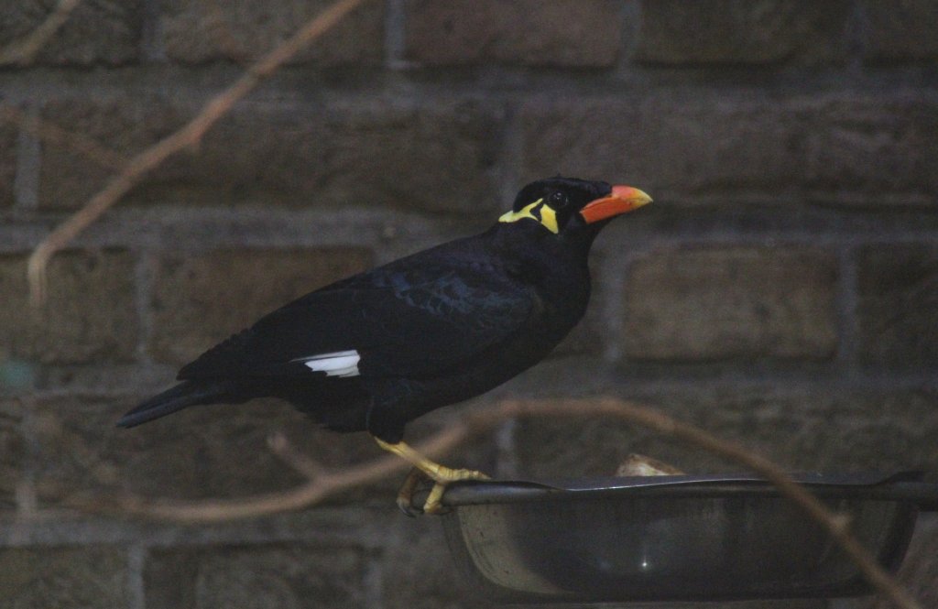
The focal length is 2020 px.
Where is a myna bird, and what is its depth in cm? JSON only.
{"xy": [418, 328], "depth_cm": 91.2}
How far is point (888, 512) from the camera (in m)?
0.773
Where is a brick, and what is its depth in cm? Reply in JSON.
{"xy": [290, 157], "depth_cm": 98.9}
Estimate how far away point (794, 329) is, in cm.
99.1
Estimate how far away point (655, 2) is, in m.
1.001
